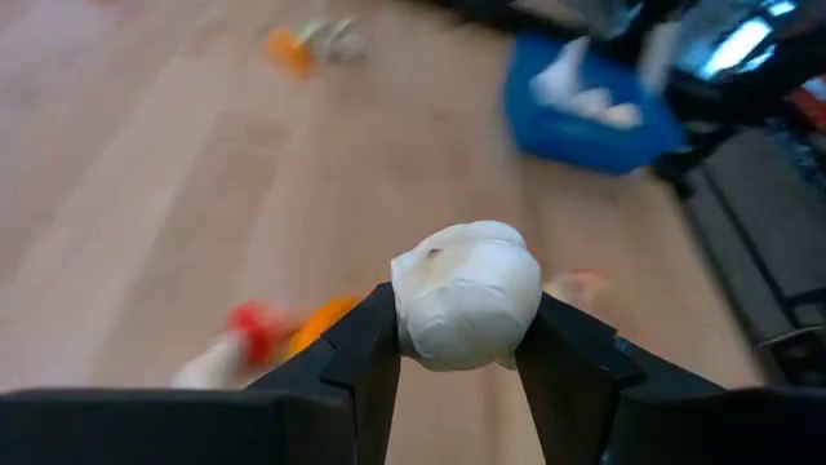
Question: Can you estimate how wide the white garlic bulb near 465,293 actually is? Round it.
Answer: 3 cm

Question: Looking at this photo, what's the depth of the white garlic bulb near 465,293? Round it.
Answer: 8 cm

